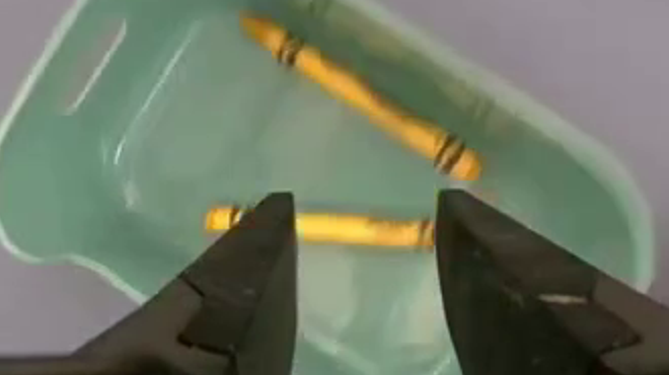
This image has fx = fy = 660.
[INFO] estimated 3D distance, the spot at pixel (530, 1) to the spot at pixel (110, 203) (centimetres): 15.4
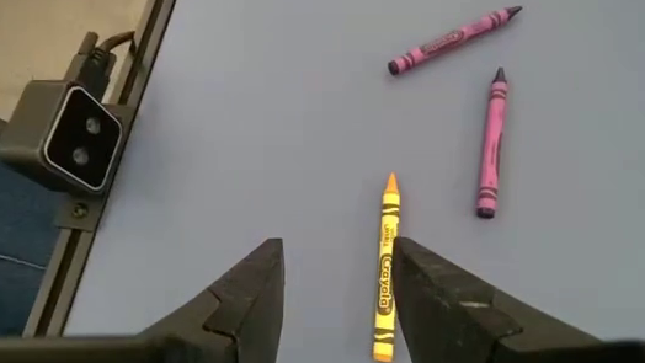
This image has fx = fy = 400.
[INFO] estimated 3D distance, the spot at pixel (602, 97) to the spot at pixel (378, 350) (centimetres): 18.8
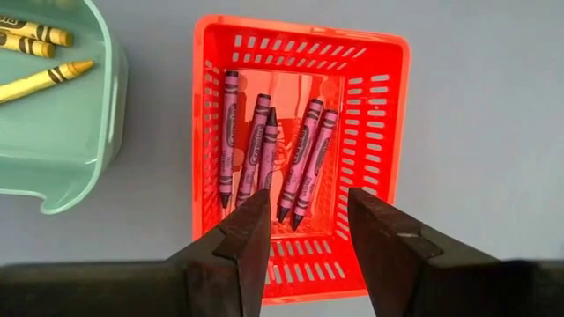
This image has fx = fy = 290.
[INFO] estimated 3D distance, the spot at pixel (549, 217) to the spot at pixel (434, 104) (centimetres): 17.7
